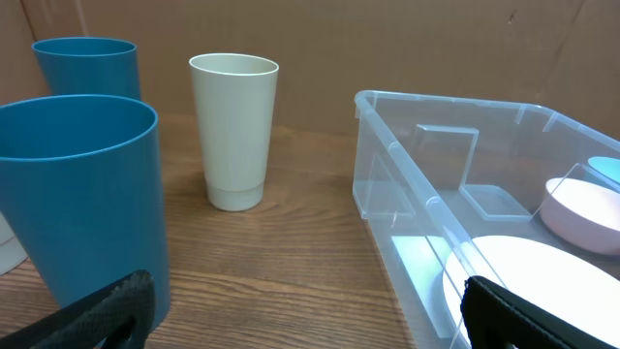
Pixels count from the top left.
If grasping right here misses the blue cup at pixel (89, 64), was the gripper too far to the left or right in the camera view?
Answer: right
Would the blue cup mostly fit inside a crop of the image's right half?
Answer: no
